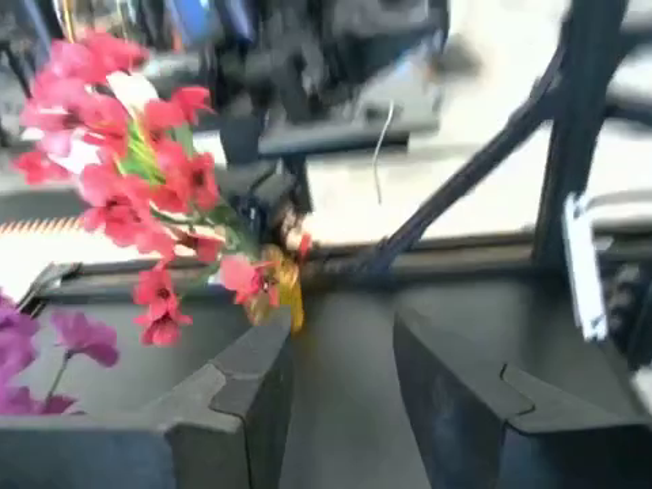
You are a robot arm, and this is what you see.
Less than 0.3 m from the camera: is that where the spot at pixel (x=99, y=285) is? No
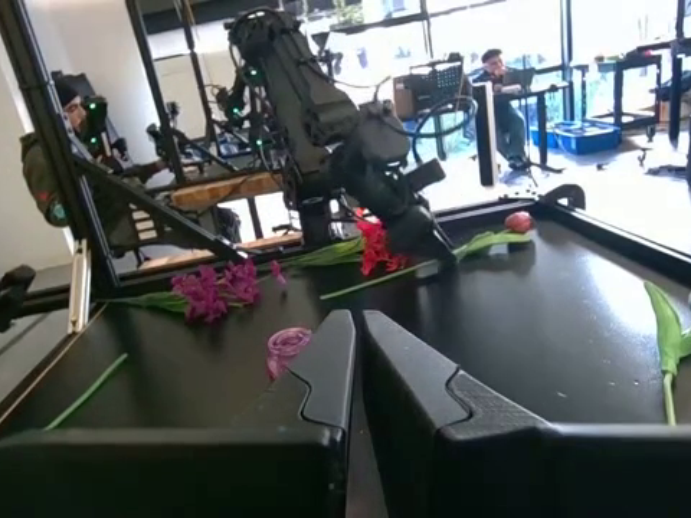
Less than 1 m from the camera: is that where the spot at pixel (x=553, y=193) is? Yes
